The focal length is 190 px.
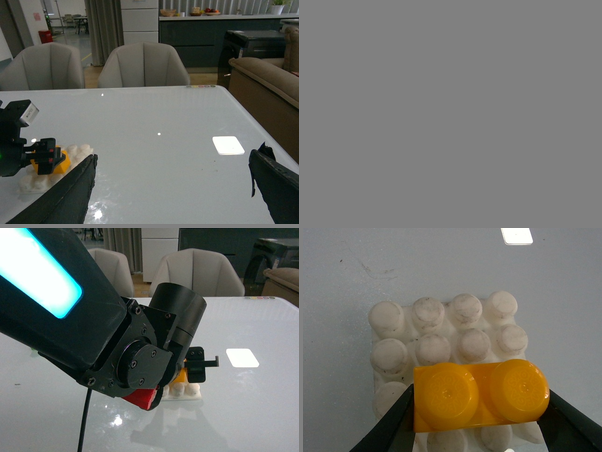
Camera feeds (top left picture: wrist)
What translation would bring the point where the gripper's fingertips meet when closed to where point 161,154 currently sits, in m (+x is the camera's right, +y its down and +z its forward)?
(0.024, 0.082, 0.384)

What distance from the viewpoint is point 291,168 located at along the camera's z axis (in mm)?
431

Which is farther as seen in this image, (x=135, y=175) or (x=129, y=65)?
(x=129, y=65)

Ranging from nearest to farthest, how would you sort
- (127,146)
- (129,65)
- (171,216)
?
(171,216) → (127,146) → (129,65)

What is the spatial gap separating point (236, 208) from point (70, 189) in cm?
37.2

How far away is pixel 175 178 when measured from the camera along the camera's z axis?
1.360ft

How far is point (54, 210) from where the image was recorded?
0.210 ft

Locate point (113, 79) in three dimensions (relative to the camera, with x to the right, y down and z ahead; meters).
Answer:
(-0.180, -0.174, 0.932)

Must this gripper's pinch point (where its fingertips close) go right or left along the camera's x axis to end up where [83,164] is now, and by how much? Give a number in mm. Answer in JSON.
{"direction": "left", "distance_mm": 39}

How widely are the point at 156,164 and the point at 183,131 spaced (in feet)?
0.534

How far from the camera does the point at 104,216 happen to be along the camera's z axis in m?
0.341

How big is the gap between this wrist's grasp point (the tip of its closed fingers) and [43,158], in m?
0.299

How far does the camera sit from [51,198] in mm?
68

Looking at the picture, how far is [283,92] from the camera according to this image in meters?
1.014

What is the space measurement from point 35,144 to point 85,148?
0.474 feet

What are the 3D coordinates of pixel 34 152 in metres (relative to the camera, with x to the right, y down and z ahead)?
(-0.202, 0.067, 0.323)

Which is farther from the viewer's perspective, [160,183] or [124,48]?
[124,48]

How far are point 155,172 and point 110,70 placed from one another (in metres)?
0.647

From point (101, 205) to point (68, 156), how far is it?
0.135 metres

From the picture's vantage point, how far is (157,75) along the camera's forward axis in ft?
3.161

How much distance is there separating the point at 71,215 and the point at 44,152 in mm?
290

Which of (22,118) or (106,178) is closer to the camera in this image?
(22,118)

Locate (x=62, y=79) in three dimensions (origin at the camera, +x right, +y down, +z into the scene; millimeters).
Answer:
(-477, -191, 1017)

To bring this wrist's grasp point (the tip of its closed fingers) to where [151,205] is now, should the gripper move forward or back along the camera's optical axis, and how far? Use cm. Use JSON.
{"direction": "forward", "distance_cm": 26.0}

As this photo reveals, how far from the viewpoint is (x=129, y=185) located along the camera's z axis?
1.316 feet

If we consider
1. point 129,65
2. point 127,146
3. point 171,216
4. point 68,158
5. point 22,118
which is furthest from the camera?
point 129,65

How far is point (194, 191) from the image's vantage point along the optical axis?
15.21 inches
